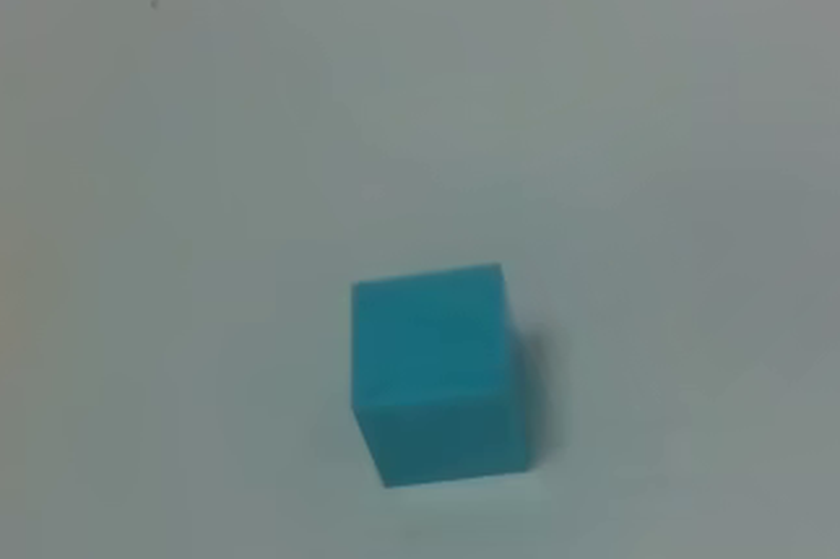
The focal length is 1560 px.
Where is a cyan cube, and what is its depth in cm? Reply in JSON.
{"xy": [435, 378], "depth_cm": 38.6}
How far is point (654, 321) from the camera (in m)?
0.436
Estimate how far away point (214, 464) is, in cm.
43.2
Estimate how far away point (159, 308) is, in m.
0.472
